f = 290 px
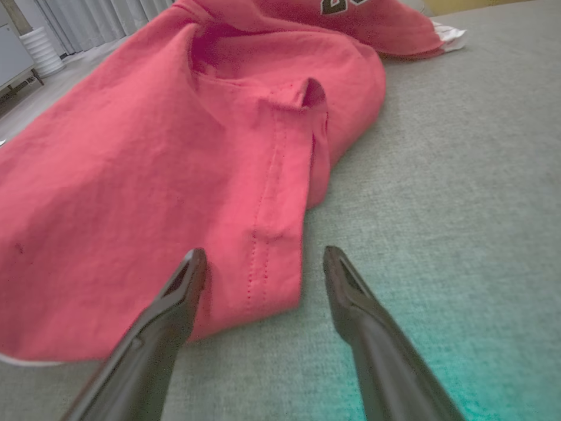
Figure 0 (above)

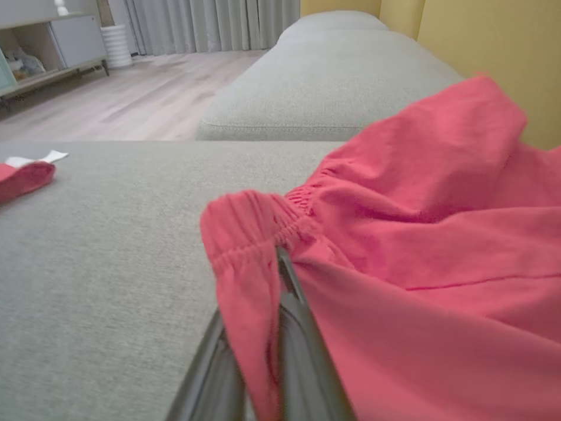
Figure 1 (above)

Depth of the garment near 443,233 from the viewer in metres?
roughly 0.129 m
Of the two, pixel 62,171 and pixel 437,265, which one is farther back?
pixel 62,171
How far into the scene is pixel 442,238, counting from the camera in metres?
roughly 0.129 m
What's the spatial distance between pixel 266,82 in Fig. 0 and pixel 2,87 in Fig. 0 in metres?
roughly 2.890 m
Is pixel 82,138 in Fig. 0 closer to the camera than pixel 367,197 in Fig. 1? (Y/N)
Y
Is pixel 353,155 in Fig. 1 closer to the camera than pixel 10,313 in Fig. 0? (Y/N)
N
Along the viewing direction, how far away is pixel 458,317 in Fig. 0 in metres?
roughly 0.094 m
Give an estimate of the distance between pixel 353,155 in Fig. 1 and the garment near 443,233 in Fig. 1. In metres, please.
roughly 0.068 m
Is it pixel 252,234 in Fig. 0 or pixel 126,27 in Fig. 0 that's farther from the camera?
pixel 126,27 in Fig. 0
